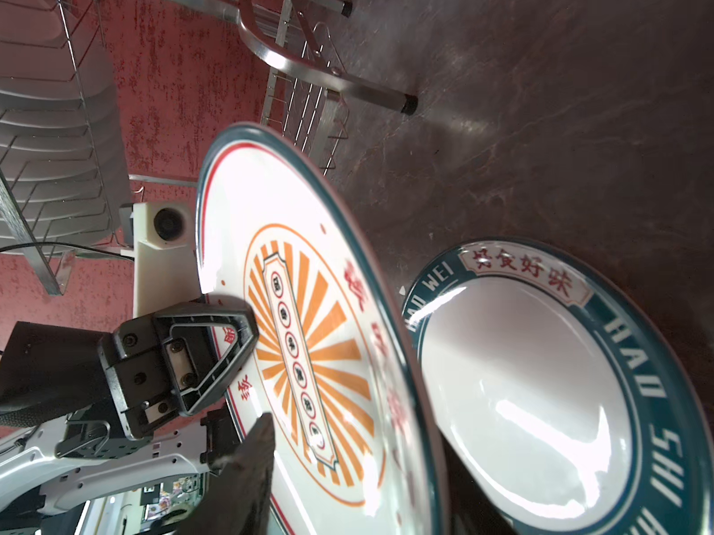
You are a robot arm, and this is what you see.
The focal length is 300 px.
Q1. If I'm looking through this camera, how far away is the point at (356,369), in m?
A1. 0.10 meters.

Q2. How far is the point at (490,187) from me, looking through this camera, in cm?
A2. 21 centimeters.

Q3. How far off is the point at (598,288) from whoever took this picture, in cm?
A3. 14 centimeters.

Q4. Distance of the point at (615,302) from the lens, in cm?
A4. 13 centimeters.

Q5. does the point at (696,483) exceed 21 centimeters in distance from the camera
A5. Nope.

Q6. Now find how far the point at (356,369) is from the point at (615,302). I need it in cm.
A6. 12 centimeters.

